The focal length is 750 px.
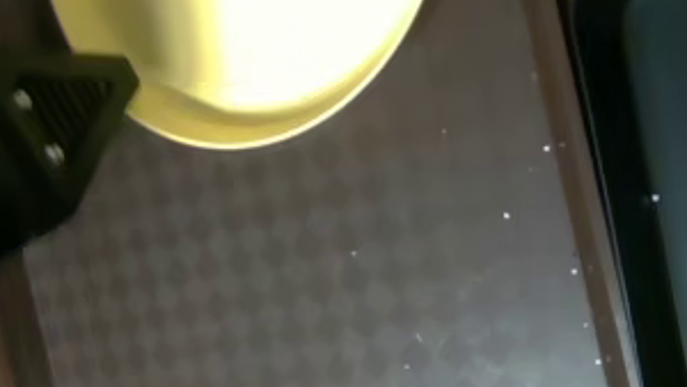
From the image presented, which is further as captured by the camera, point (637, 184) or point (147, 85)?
point (147, 85)

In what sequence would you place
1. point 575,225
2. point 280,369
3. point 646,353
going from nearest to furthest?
point 646,353 < point 575,225 < point 280,369

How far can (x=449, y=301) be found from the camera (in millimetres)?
283

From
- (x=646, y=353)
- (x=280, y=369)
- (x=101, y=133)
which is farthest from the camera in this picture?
(x=280, y=369)

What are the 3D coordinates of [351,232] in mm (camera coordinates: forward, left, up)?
(300, -4, -16)

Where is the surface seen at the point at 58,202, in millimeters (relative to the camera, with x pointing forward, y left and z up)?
(265, 94, -3)

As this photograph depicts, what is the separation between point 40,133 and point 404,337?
0.15m

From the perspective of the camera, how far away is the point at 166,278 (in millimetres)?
349

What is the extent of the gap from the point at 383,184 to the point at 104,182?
0.469ft

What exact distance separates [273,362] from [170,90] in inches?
4.96

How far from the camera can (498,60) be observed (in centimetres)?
26.4

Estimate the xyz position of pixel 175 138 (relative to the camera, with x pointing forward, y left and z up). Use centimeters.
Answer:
(32.0, 6.8, 2.3)

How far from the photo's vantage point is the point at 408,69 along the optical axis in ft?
0.92

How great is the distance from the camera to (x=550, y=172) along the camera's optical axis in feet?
0.85

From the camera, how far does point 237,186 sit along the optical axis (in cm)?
32.5

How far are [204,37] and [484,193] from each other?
139 millimetres

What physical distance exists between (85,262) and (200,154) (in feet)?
0.28

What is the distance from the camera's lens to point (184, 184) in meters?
0.34

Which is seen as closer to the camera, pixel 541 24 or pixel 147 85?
pixel 541 24

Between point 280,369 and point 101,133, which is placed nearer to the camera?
point 101,133

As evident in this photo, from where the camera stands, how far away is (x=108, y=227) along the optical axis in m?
0.36

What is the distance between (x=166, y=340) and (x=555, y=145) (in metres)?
0.20

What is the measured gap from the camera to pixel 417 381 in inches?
11.52
